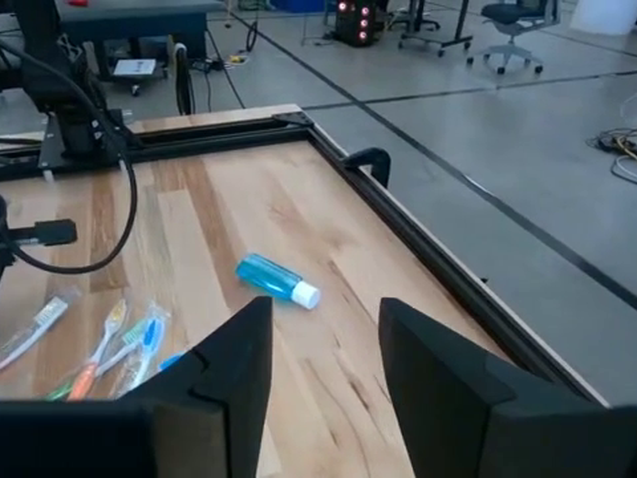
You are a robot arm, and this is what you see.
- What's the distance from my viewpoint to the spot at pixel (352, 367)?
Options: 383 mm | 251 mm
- 383 mm
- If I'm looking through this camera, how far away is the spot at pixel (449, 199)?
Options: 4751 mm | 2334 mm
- 2334 mm
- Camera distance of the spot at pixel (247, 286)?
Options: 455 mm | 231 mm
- 455 mm
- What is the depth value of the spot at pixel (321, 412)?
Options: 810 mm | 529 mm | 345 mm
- 345 mm
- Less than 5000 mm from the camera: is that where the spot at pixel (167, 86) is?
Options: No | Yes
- Yes
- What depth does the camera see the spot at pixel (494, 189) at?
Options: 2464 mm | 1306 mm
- 2464 mm
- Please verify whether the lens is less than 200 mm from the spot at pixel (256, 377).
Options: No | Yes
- Yes
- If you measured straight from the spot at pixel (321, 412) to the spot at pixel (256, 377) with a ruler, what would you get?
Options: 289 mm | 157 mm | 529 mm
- 289 mm
